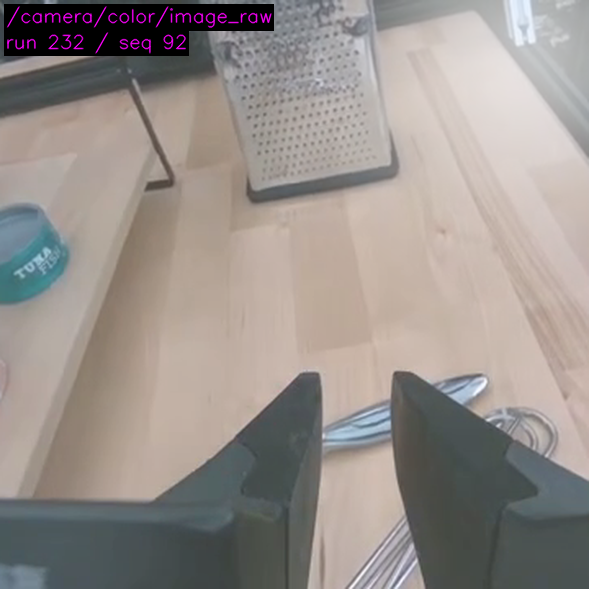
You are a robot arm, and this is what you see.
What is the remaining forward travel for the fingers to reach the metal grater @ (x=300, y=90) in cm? 31.4 cm
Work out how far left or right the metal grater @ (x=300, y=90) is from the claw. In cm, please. left by 1.5 cm
